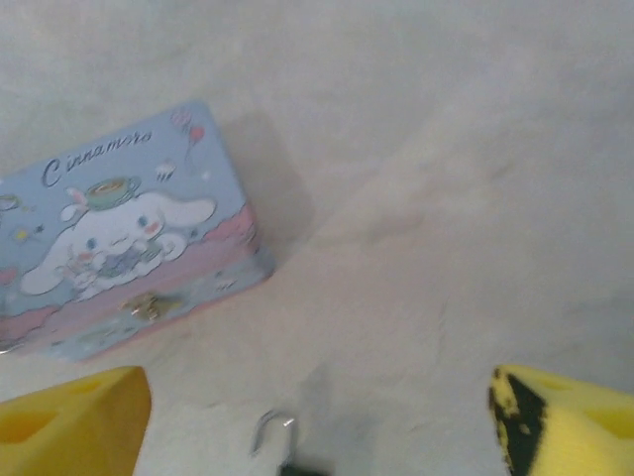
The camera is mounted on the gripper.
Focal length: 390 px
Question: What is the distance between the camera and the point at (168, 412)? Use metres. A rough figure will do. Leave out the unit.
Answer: 0.27

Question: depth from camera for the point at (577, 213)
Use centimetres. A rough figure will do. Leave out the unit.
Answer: 30

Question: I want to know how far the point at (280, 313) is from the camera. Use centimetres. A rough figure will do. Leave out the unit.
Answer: 29

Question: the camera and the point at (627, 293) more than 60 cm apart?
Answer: no

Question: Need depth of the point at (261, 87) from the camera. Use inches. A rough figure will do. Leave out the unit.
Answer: 15

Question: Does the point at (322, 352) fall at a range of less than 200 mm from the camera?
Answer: no

